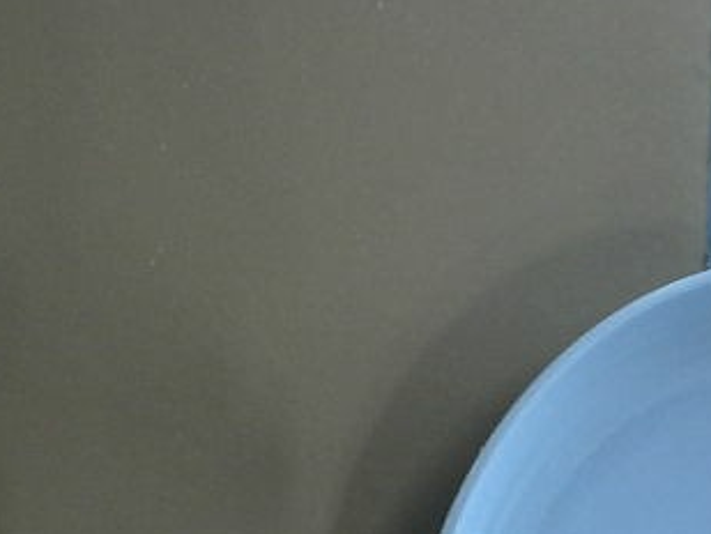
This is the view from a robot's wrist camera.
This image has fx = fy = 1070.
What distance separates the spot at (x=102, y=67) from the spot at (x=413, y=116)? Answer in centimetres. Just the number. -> 7.3
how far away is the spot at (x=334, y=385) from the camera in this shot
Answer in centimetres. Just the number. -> 25.0
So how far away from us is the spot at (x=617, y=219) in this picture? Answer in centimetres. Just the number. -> 27.2
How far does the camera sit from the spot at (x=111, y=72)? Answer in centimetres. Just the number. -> 24.6
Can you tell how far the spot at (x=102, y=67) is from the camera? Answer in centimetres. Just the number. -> 24.6
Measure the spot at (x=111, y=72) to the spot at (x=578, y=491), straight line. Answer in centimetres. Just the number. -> 14.6
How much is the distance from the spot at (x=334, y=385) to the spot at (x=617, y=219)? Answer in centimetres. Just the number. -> 8.5
